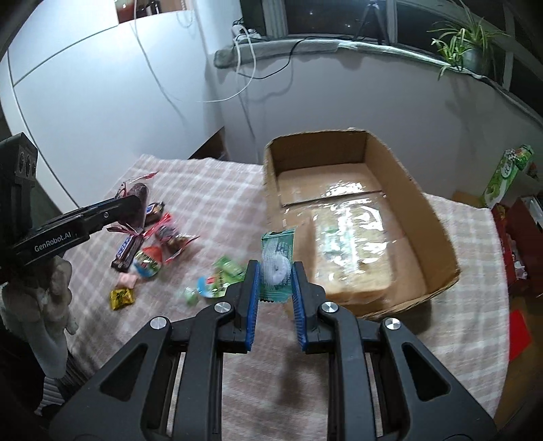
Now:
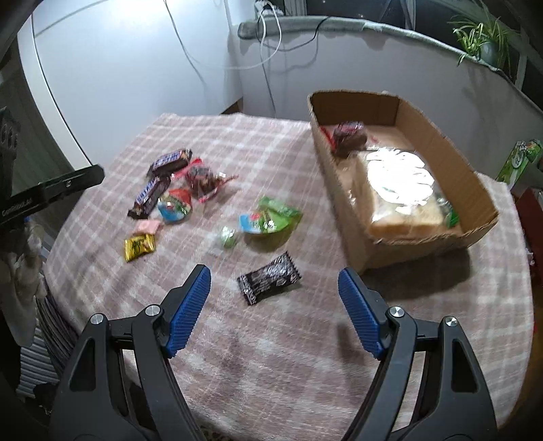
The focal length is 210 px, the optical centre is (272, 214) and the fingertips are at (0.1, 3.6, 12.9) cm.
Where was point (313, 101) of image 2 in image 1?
[272, 149]
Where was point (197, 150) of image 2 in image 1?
[169, 202]
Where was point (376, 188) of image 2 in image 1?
[322, 252]
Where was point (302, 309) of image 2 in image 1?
[249, 361]
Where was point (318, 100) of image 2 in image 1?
[278, 147]
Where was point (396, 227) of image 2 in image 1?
[336, 295]
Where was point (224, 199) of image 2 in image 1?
[189, 257]
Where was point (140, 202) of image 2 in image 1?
[120, 255]
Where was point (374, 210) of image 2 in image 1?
[314, 279]
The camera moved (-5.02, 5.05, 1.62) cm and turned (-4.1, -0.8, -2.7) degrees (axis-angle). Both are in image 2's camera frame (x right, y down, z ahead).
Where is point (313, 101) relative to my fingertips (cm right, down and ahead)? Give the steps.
Same point in image 1: (272, 149)
Lens distortion: too large to triangulate
Estimated depth ≈ 28.0 cm
Right of the camera ≈ 6.2 cm
Down from the camera ≈ -17.0 cm
Offset = (right, down, depth) − fingertips = (6.2, -17.0, 28.0) − (0.1, 3.6, 12.9) = (6.1, -20.6, 15.1) cm
Between the fingers? no
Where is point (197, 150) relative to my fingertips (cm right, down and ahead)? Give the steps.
Same point in image 1: (169, 202)
Lens distortion: too large to triangulate
Estimated depth ≈ 31.4 cm
Right of the camera ≈ -12.2 cm
Down from the camera ≈ -10.3 cm
Offset = (right, down, depth) − fingertips = (-12.2, -10.3, 31.4) − (0.1, 3.6, 12.9) = (-12.3, -13.9, 18.5) cm
Between the fingers? no
